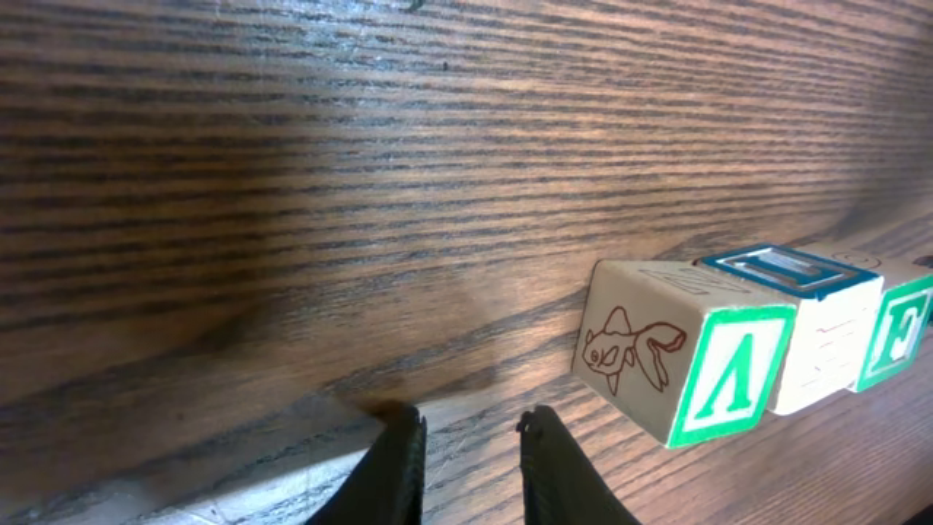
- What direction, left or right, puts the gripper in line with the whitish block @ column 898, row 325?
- The answer is right.
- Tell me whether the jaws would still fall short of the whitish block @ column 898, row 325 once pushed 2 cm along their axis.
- Yes
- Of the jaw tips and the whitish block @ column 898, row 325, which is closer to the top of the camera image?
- The whitish block @ column 898, row 325 is nearer the top of the camera image than the jaw tips.
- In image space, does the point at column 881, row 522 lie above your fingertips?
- No.
